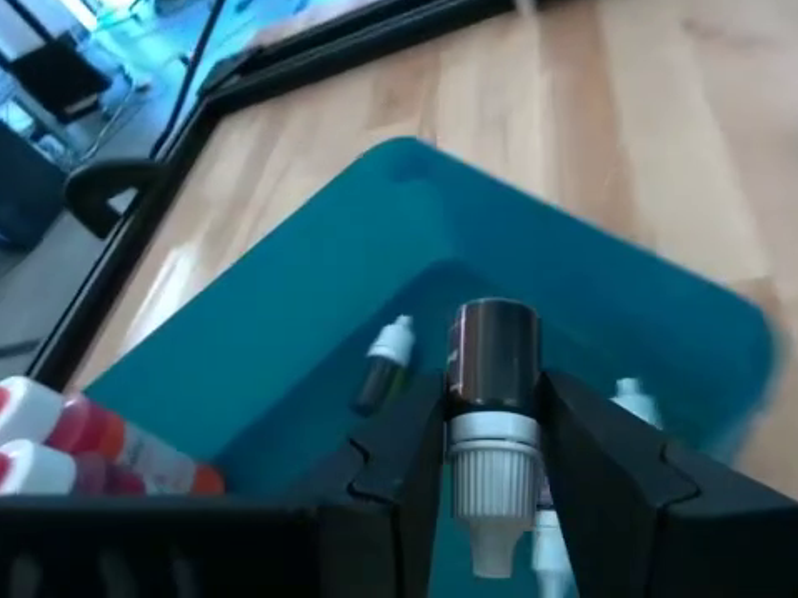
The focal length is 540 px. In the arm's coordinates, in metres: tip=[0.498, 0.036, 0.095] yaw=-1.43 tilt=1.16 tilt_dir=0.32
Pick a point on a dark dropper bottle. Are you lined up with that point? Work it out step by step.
Dark dropper bottle: at (490, 373)
Going straight down, the gripper lands at: (496, 397)
Error right in the picture ≈ 0.003 m
Error up in the picture ≈ -0.003 m
Picture right, in the arm's axes = (cos(yaw), sin(yaw)) = (cos(-1.43), sin(-1.43)) = (0.140, -0.990)
Picture up, in the arm's axes = (-sin(yaw), cos(yaw)) = (0.990, 0.140)
Move = error right · picture right + error up · picture up = 0.003 · (0.140, -0.990) + (-0.003) · (0.990, 0.140) = (-0.003, -0.003) m
New position = tip + move = (0.498, 0.036) + (-0.003, -0.003) = (0.495, 0.033) m
Distance to move = √((-0.003)² + (-0.003)²) = 0.004 m
Lined up (within 0.02 m)? 0.004 < 0.02, so yes
